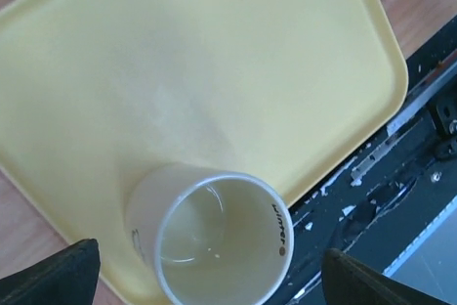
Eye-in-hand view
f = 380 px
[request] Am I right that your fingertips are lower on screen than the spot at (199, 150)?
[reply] yes
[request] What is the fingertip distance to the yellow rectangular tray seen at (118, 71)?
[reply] 16.3 centimetres
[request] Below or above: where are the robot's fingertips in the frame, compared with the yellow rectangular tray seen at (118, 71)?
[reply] below
